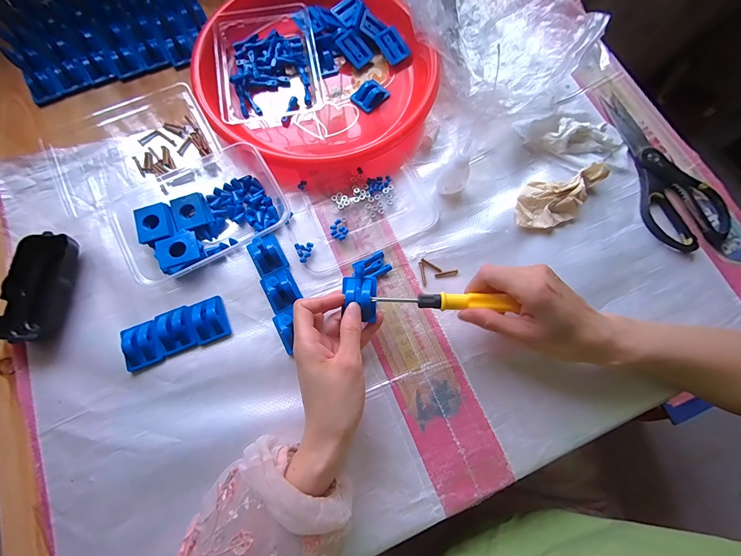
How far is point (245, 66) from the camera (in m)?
0.398
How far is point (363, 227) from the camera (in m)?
0.377
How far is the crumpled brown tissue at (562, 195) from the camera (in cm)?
37.4
